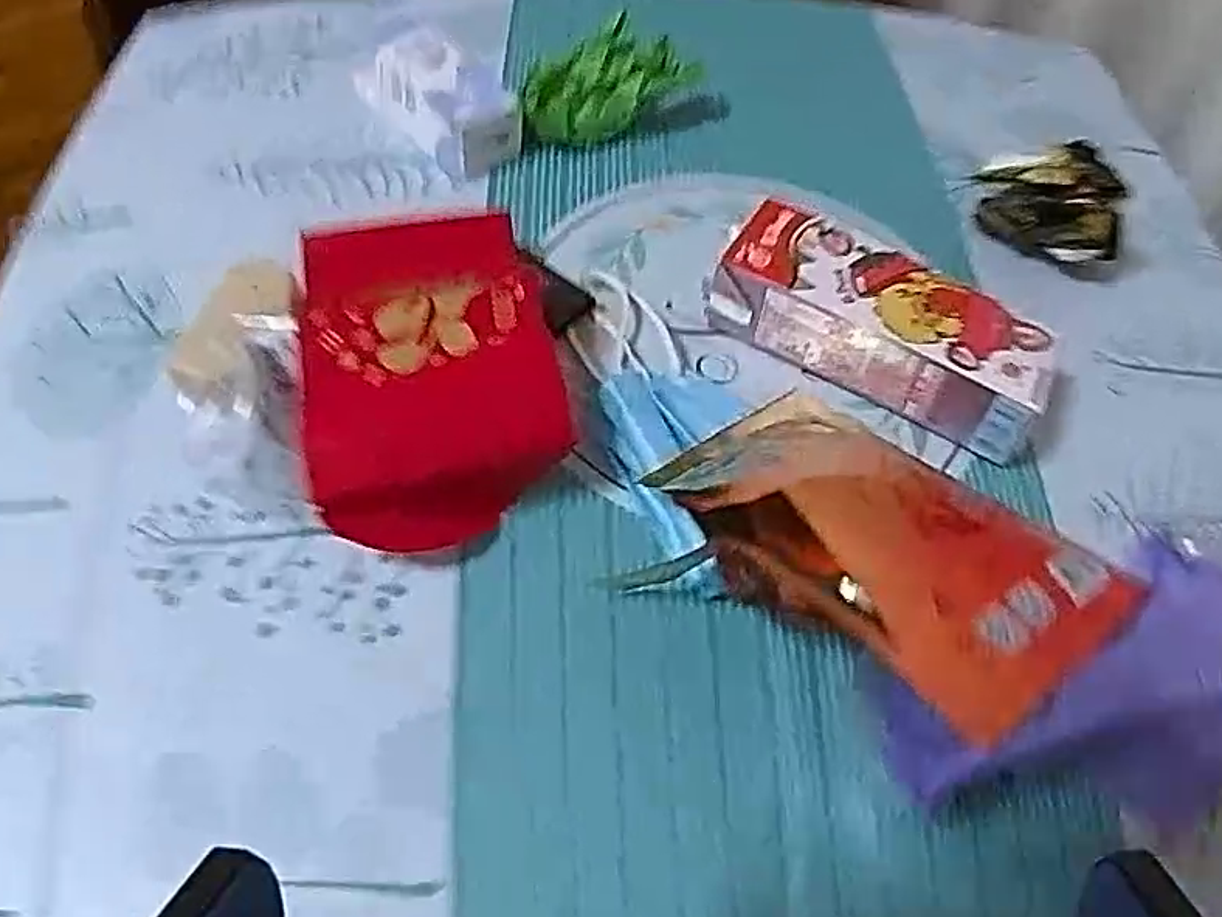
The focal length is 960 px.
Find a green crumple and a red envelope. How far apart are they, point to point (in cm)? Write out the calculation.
Green crumple: pixel (604, 78), depth ≈ 40.3 cm
Red envelope: pixel (425, 380), depth ≈ 30.4 cm
Difference across the image ≈ 17.8 cm
Depth difference = 40.3 − 30.4 = 9.9 cm
Total distance = √(difference across the image² + depth difference²) = √(17.8² + 9.9²) = 20.4 cm
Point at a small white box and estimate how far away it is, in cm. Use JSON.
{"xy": [425, 86], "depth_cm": 39.3}
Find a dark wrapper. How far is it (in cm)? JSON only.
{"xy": [1053, 202], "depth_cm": 38.8}
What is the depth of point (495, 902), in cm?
27.2
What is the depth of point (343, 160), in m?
0.411
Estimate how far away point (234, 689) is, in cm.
29.1
